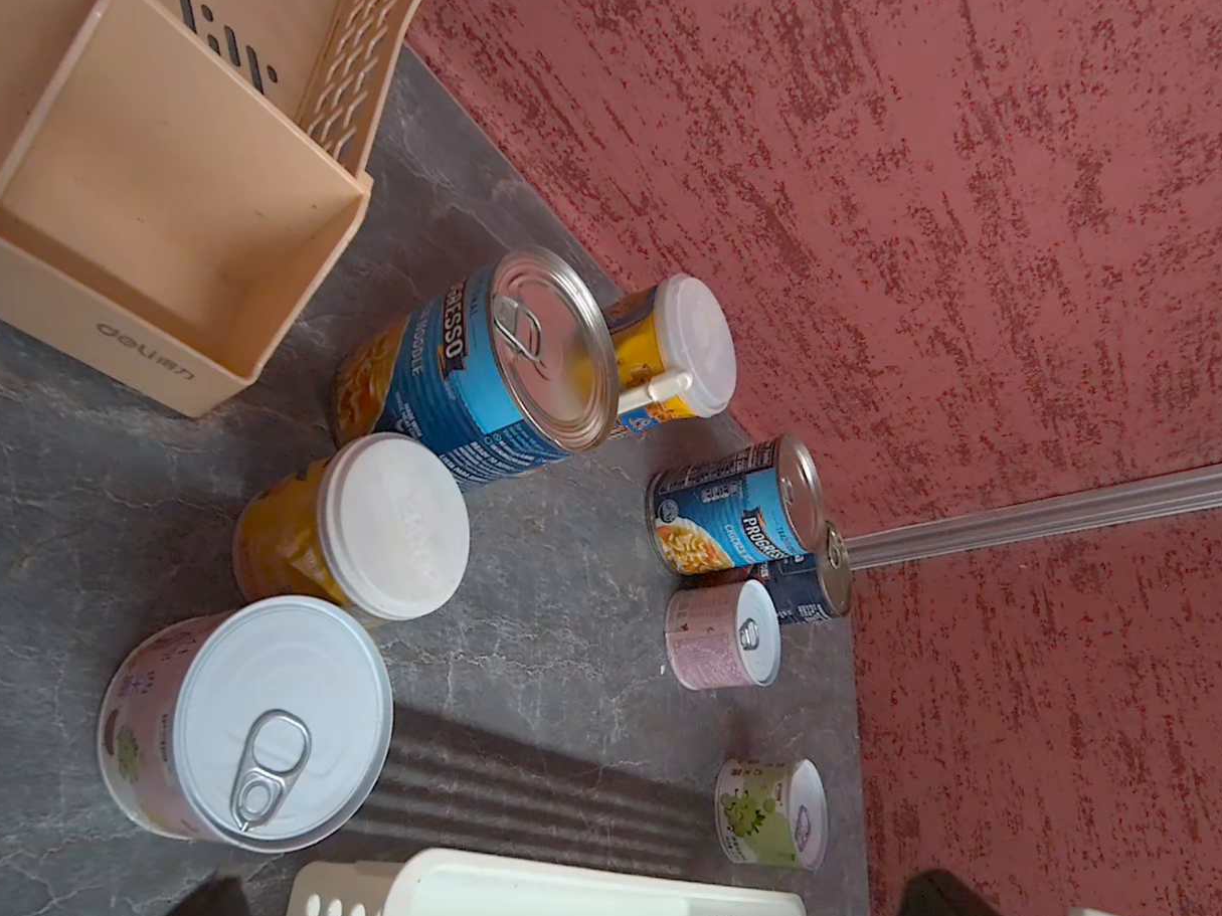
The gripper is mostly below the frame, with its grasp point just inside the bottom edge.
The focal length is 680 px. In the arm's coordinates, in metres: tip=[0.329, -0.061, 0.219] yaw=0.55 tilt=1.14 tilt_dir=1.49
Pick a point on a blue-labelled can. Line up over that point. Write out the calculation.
Blue-labelled can: pixel (492, 375)
Where the gripper would land: (63, 845)
Gap right in the image ≈ 0.076 m
Gap up in the image ≈ 0.156 m
Image right, in the arm's axes = (cos(yaw), sin(yaw)) = (cos(0.55), sin(0.55)) = (0.853, 0.523)
Image up, in the arm's axes = (-sin(yaw), cos(yaw)) = (-0.523, 0.853)
Move = gap right × image right + gap up × image up = 0.076 × (0.853, 0.523) + 0.156 × (-0.523, 0.853) = (-0.017, 0.173) m
New position = tip + move = (0.329, -0.061) + (-0.017, 0.173) = (0.312, 0.112) m
Distance to move = √((-0.017)² + 0.173²) = 0.174 m
Lined up already (within 0.02 m)? 0.174 ≥ 0.02, so no
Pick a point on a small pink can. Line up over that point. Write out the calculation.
Small pink can: pixel (719, 631)
Where the gripper would land: (63, 845)
Gap right in the image ≈ 0.373 m
Gap up in the image ≈ 0.117 m
Image right, in the arm's axes = (cos(yaw), sin(yaw)) = (cos(0.55), sin(0.55)) = (0.853, 0.523)
Image up, in the arm's axes = (-sin(yaw), cos(yaw)) = (-0.523, 0.853)
Move = gap right × image right + gap up × image up = 0.373 × (0.853, 0.523) + 0.117 × (-0.523, 0.853) = (0.257, 0.295) m
New position = tip + move = (0.329, -0.061) + (0.257, 0.295) = (0.586, 0.234) m
Distance to move = √(0.257² + 0.295²) = 0.391 m
Lined up already (within 0.02 m)? 0.391 ≥ 0.02, so no
